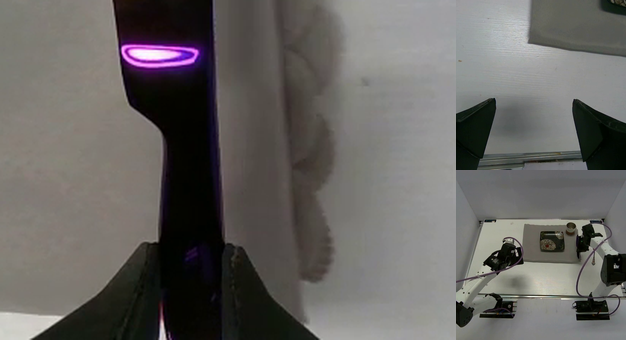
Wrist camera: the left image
From the camera, how far is the purple-sheened knife at (x=158, y=2)? About 4.6 inches.
hey which is further back, pixel (x=52, y=155) or pixel (x=236, y=277) Pixel (x=52, y=155).
Estimate the camera's range to pixel (x=229, y=207). About 8.6 inches.
